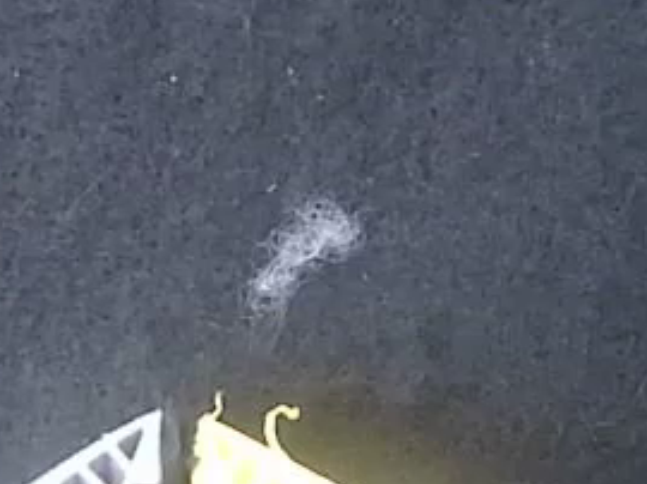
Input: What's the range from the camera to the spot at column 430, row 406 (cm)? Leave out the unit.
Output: 15.1
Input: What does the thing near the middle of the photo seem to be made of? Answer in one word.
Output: fibres
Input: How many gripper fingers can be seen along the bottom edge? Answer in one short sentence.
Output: Two gripper fingers can be seen.
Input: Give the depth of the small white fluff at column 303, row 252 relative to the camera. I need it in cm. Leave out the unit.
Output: 15.4
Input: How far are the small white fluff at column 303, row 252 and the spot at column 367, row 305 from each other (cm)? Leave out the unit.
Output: 1.2
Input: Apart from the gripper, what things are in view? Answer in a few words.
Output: white fluff, tiny pale specks, dark surface
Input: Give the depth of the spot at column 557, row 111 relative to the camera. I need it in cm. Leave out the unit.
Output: 15.9
